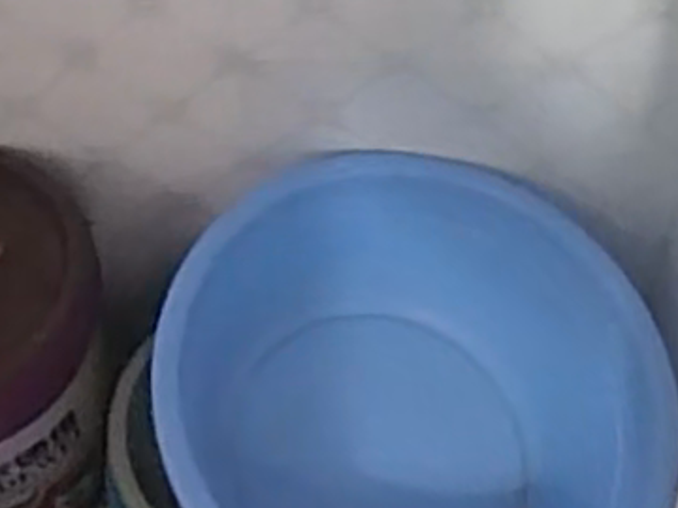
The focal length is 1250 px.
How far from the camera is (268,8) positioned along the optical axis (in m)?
1.10

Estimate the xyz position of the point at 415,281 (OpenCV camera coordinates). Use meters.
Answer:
(0.076, 0.027, 1.257)

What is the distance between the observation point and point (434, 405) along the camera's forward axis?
1.27 m

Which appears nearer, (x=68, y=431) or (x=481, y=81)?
(x=481, y=81)

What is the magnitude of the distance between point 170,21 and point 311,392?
397mm

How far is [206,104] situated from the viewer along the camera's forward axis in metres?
1.20

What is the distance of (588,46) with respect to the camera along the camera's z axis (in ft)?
3.64

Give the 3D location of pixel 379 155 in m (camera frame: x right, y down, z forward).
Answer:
(0.040, -0.098, 1.231)

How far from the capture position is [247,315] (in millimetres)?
1216

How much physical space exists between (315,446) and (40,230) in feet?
1.14

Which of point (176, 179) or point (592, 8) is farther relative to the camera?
point (176, 179)

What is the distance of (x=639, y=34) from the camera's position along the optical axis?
3.569 ft

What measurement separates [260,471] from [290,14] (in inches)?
17.87

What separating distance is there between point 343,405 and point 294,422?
0.170 feet

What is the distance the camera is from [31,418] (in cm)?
119.8

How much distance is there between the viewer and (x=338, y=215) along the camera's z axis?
1.22m

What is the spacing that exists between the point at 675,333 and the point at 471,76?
34.3 cm

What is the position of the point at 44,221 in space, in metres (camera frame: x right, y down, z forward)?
(-0.292, -0.033, 1.228)

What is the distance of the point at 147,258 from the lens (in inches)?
51.68

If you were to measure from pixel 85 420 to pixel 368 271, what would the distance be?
33.1 cm
